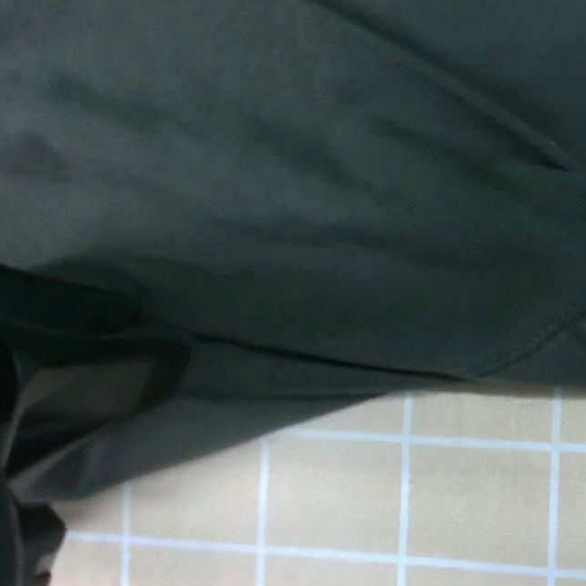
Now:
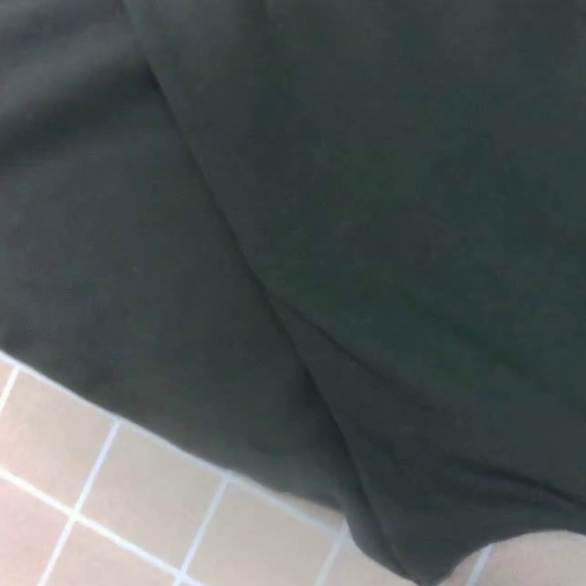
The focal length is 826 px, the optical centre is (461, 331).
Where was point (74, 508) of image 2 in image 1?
out of view
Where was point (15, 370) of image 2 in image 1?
out of view
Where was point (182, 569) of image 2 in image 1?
out of view
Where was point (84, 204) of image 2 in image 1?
out of view
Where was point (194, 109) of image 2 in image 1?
out of view
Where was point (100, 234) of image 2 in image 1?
out of view
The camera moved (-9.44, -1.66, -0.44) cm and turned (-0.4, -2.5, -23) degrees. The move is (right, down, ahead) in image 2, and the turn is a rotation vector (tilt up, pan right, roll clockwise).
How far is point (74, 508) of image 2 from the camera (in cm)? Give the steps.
Same point in image 1: out of view, so can't triangulate
Depth ≈ 31.2 cm
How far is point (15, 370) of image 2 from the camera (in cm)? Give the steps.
Same point in image 1: out of view, so can't triangulate
Depth ≈ 32.1 cm
